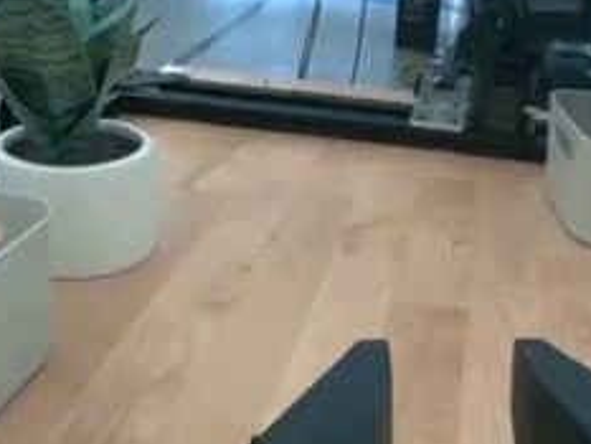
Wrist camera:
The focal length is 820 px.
- Find the difference in distance from the camera, pixel (x=402, y=194) versus pixel (x=290, y=249).
A: 13.6cm
B: 9.4cm
- B
- Find the difference in distance from the camera, pixel (x=270, y=176) versus pixel (x=318, y=437).
A: 40.8cm
B: 27.5cm
C: 89.9cm
D: 60.6cm
- D
- Find the difference in distance from the camera, pixel (x=374, y=201) versus pixel (x=178, y=338).
A: 31.1cm
B: 17.7cm
- B
- How far does pixel (x=402, y=303) lie from the point of view of this shot?
A: 35.1cm
B: 50.2cm
- B
- Length of the straight line joining pixel (x=270, y=176) and pixel (x=290, y=249)?
A: 4.8cm
B: 13.2cm
C: 8.0cm
D: 2.9cm
- B
